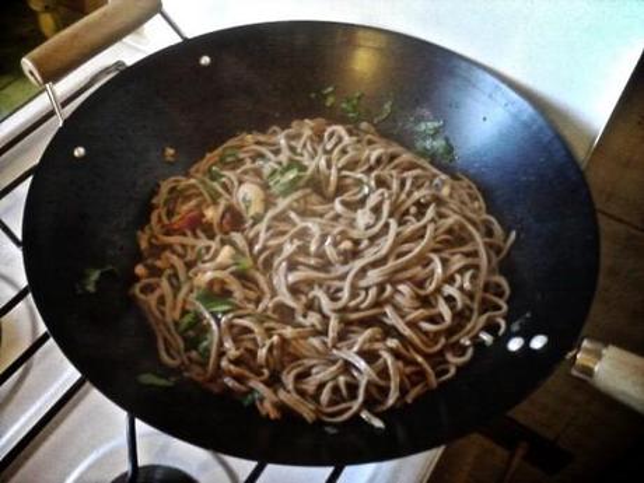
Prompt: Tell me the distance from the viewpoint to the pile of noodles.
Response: 55.5 centimetres.

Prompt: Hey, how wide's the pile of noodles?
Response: 22.4 centimetres.

